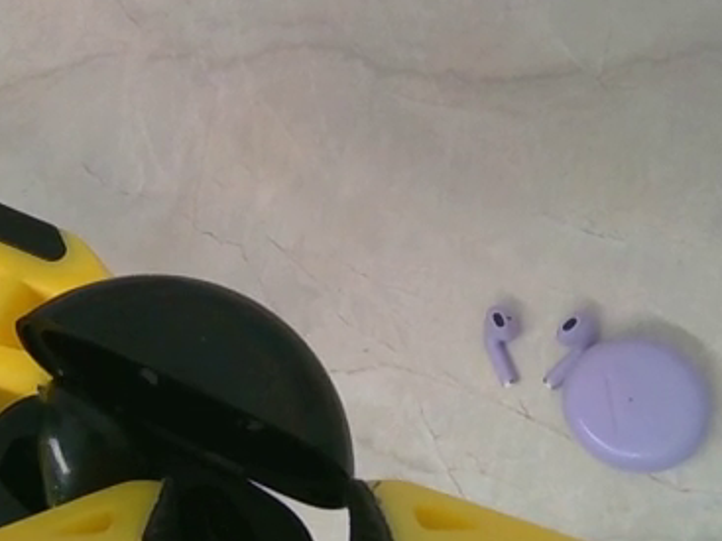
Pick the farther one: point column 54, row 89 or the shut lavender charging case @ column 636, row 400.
Point column 54, row 89 is further away.

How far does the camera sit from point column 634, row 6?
Estimated at 35.6 cm.

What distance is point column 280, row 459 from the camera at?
Somewhere near 9.3 cm.

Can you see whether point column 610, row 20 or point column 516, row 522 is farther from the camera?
Point column 610, row 20 is more distant.

